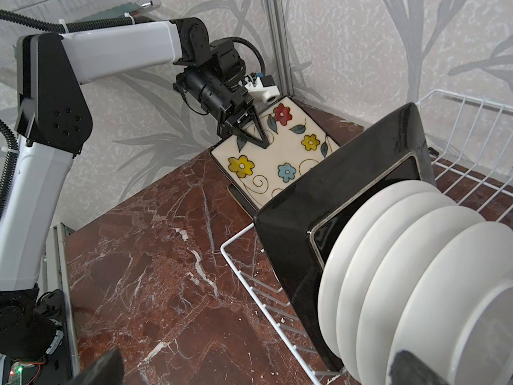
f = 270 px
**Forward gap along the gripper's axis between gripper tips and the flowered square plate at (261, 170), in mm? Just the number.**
430

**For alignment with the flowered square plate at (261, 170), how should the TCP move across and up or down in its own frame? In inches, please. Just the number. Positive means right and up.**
[+0.9, -3.5]

